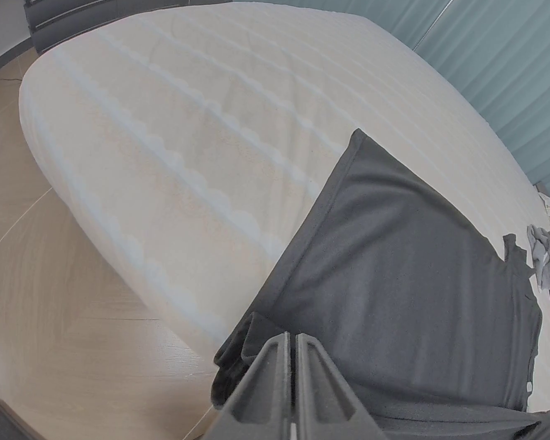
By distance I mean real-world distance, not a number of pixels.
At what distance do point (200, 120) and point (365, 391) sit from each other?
29.7cm

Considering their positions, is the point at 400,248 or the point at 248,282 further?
the point at 400,248

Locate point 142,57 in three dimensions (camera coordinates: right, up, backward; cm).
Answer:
(-18.7, 22.5, -23.2)

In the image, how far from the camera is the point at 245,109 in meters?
0.233

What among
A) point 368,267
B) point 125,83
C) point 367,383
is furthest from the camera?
point 125,83

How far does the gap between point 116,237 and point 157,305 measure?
0.209 feet

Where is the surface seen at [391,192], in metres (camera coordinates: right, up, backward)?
(0.137, 0.034, -0.232)

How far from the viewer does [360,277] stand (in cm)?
18.0

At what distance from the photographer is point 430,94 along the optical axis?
19.76 inches

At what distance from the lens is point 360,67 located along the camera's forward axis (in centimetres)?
39.9

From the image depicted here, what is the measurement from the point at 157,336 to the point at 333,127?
0.577 meters

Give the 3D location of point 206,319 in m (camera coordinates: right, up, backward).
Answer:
(-0.051, -0.072, -0.145)

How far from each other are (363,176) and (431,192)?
11.7 cm

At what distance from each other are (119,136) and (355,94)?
1.142 feet

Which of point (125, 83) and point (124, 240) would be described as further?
point (125, 83)

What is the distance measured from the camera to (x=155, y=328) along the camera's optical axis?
1.507 feet

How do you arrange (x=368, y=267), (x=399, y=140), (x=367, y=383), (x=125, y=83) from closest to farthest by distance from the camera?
1. (x=367, y=383)
2. (x=368, y=267)
3. (x=125, y=83)
4. (x=399, y=140)

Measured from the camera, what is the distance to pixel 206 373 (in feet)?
1.481

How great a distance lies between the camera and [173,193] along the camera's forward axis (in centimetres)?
17.2

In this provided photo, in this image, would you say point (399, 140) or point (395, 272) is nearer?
point (395, 272)

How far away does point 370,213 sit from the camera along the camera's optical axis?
8.37 inches

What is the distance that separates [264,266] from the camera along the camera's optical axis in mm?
168

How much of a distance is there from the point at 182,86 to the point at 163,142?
0.305 feet
